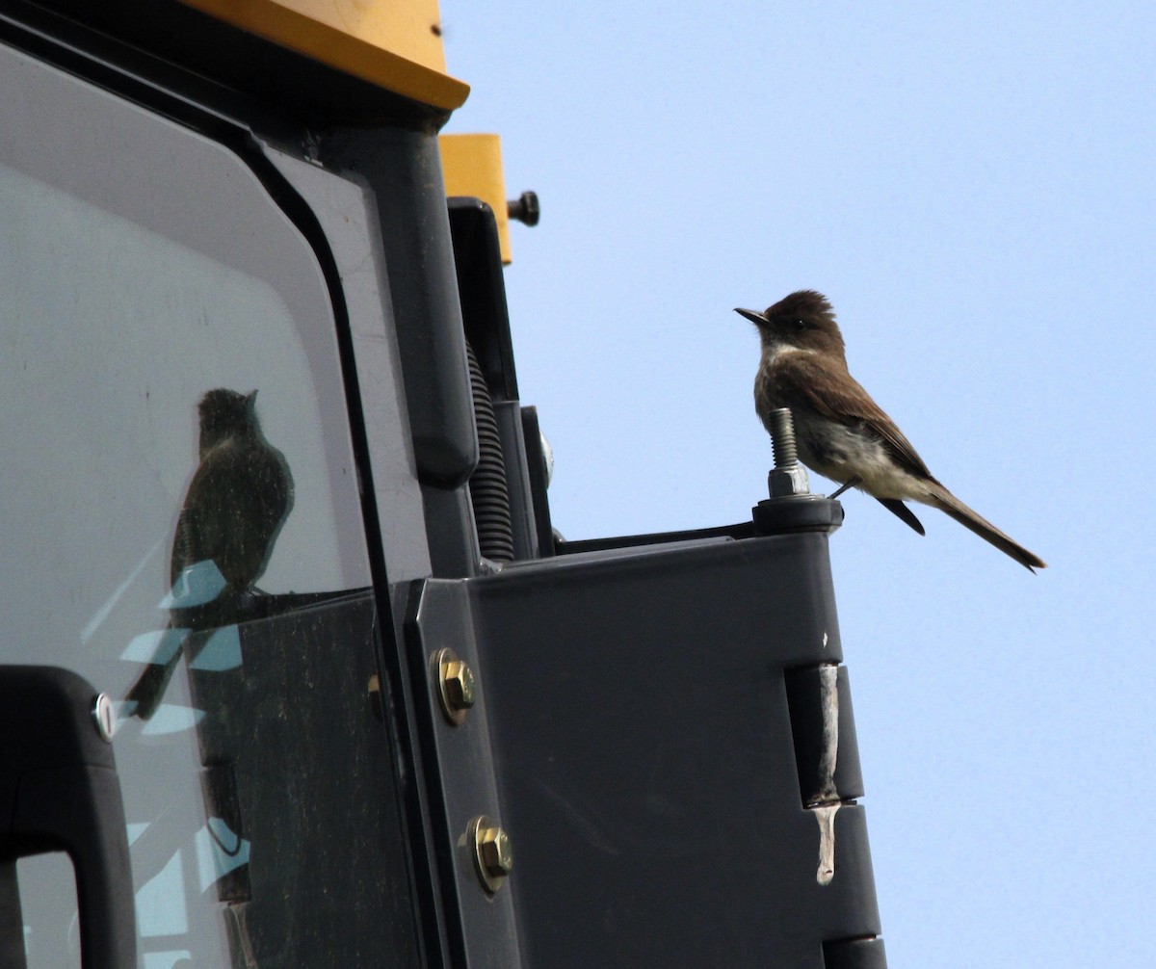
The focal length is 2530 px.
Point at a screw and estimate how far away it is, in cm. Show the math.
Location: (785, 459)
Edge pixels: (779, 407), (790, 496)
Apparent span = sqrt((790 - 779)**2 + (496 - 407)**2) = 90 px
Physical span ~ 3.7 cm
Distance from the camera = focal length * physical span / apparent span = 2530 * 3.7 / 90 = 104.0 cm
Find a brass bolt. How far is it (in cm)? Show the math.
Location: (455, 685)
Edge pixels: (447, 649), (460, 724)
Apparent span = sqrt((460 - 447)**2 + (724 - 649)**2) = 76 px
Physical span ~ 2.9 cm
Distance from the camera = focal length * physical span / apparent span = 2530 * 2.9 / 76 = 96.5 cm
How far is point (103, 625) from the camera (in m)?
0.85
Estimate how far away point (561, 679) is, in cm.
97.1
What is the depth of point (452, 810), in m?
0.93
